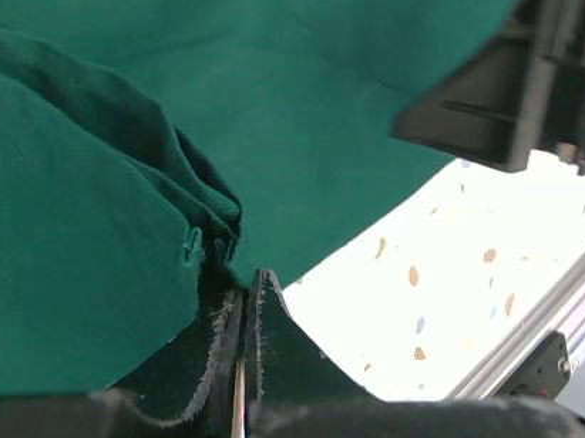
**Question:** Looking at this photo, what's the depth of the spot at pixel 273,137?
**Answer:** 30.9 cm

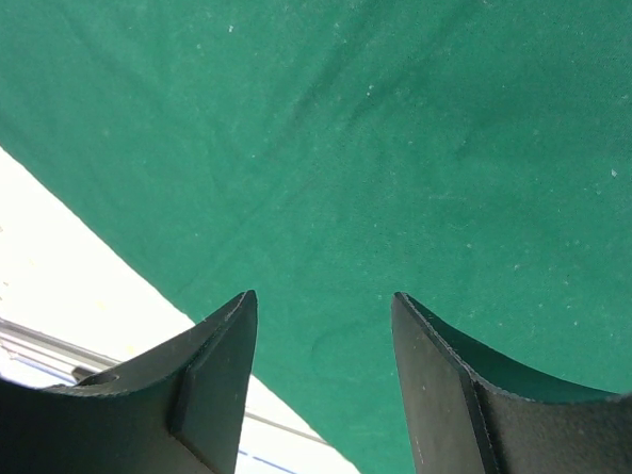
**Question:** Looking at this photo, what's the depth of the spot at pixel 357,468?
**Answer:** 39.8 cm

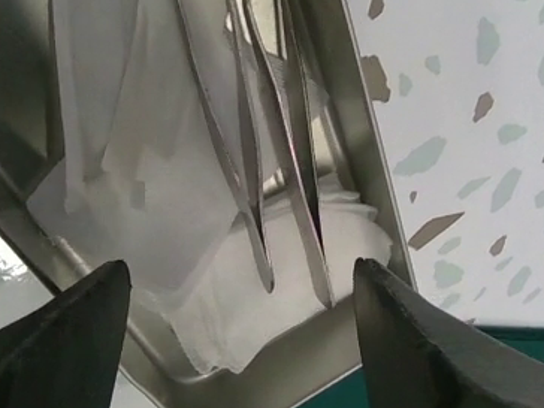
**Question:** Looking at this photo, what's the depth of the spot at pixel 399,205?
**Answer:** 21.4 cm

